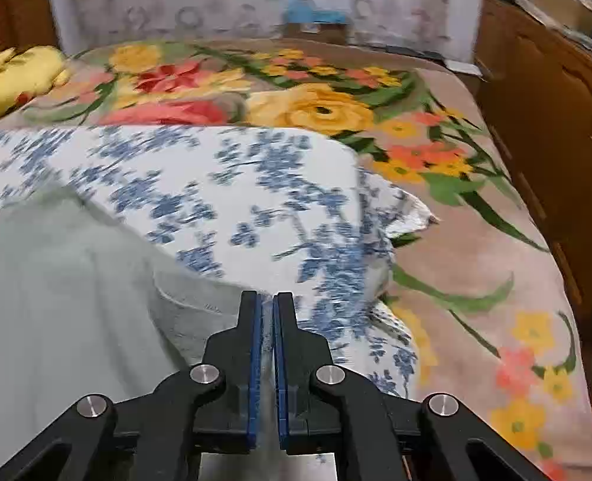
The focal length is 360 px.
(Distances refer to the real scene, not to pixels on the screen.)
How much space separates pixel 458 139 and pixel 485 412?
0.630m

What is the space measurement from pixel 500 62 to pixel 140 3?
6.457ft

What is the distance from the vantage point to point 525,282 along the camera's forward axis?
0.497 metres

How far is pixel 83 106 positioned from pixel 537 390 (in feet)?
3.899

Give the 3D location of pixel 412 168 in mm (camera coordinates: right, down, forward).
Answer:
(228, -138, 694)

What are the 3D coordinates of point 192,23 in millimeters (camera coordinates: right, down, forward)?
(-559, -1207, 1772)

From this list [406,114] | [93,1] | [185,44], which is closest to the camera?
[406,114]

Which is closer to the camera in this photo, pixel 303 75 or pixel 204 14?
pixel 303 75

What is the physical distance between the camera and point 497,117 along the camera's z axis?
5.257ft

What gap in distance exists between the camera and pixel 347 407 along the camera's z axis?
0.074 m

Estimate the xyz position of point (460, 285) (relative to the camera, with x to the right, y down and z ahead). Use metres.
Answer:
(0.235, 0.066, 0.493)

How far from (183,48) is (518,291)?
4.269ft

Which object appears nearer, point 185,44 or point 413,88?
point 413,88

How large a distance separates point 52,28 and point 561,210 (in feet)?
8.794

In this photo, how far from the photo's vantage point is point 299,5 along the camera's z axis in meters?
1.677

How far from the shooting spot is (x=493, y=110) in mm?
1633

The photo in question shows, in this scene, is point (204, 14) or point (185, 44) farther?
point (204, 14)

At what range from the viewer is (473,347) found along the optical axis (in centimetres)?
42.4

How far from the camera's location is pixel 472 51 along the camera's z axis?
5.852ft

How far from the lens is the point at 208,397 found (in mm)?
77

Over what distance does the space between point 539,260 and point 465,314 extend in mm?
200

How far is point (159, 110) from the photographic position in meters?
0.870

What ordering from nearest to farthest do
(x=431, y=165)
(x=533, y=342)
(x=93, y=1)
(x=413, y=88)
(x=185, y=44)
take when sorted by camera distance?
(x=533, y=342)
(x=431, y=165)
(x=413, y=88)
(x=185, y=44)
(x=93, y=1)
